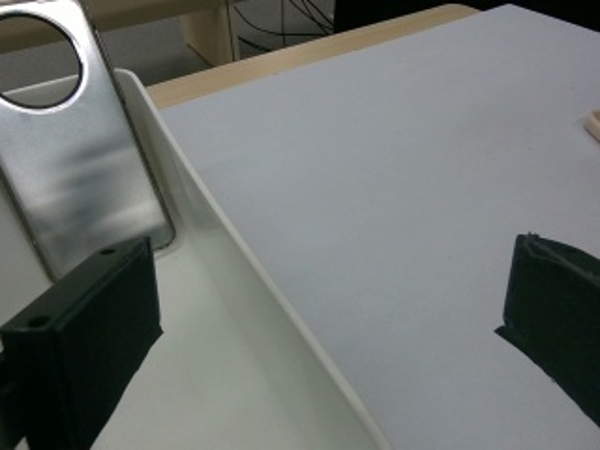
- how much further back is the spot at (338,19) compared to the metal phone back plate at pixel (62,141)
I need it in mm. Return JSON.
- {"estimate_mm": 1284}
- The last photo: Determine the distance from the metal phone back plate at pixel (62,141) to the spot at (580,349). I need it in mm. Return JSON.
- {"estimate_mm": 263}
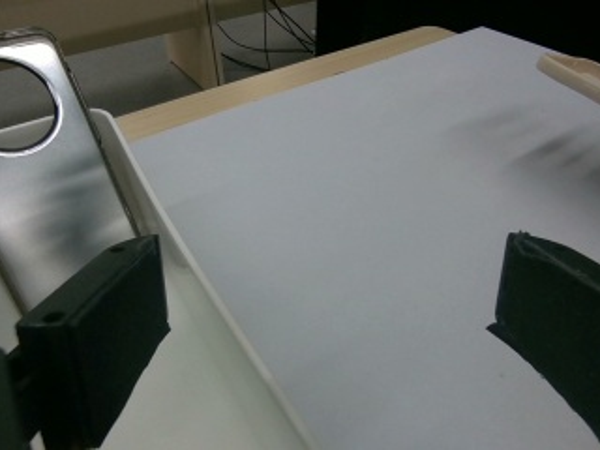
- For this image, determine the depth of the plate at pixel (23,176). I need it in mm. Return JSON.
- {"estimate_mm": 236}
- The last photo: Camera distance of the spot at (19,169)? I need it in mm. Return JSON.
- {"estimate_mm": 235}
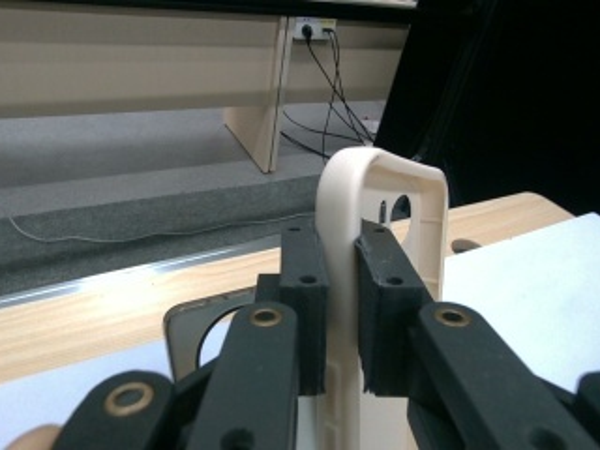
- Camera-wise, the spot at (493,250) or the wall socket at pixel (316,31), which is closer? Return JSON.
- {"estimate": "spot at (493,250)"}
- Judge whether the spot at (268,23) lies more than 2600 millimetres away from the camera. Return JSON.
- {"estimate": false}
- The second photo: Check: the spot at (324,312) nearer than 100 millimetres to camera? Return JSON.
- {"estimate": false}
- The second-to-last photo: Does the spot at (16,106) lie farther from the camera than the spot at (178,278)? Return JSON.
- {"estimate": true}
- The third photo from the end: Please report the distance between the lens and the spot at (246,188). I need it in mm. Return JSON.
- {"estimate_mm": 318}
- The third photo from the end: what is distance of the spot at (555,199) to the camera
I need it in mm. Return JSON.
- {"estimate_mm": 306}
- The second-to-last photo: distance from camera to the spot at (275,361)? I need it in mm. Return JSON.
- {"estimate_mm": 236}
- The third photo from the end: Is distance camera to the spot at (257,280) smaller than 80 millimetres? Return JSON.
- {"estimate": false}
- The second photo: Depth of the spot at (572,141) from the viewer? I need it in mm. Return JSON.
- {"estimate_mm": 394}
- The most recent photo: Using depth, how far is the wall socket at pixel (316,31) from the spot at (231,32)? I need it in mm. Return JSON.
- {"estimate_mm": 316}
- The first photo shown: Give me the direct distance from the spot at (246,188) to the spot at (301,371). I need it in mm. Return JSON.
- {"estimate_mm": 191}
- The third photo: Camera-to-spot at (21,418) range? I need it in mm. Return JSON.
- {"estimate_mm": 274}
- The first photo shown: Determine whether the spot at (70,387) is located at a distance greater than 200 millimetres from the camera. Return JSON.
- {"estimate": false}
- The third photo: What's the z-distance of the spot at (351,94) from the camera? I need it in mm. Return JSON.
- {"estimate_mm": 1761}
